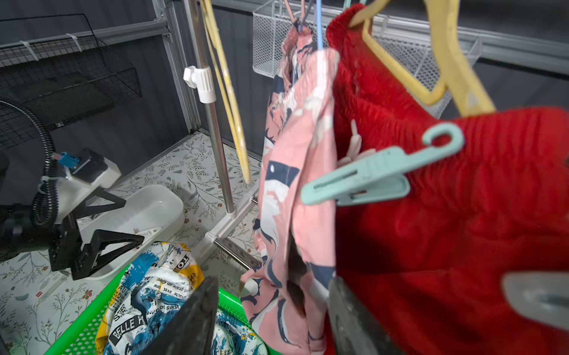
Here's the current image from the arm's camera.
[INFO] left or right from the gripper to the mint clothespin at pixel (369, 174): right
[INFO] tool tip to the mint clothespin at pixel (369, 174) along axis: 2.7 centimeters
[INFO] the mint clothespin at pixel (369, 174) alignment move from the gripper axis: right: 4.6 centimeters, up: 4.3 centimeters
